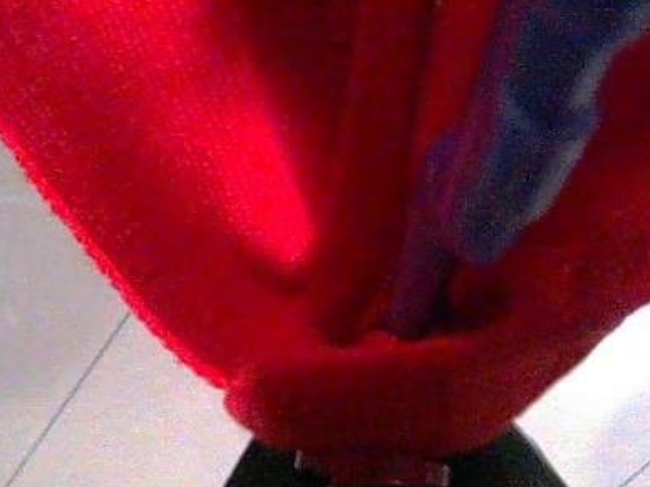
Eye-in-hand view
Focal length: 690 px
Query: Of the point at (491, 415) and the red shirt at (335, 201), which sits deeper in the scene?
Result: The red shirt at (335, 201).
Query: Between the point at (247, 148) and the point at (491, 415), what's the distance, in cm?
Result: 4.9 cm.
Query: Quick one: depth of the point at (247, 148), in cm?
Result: 9.3 cm.
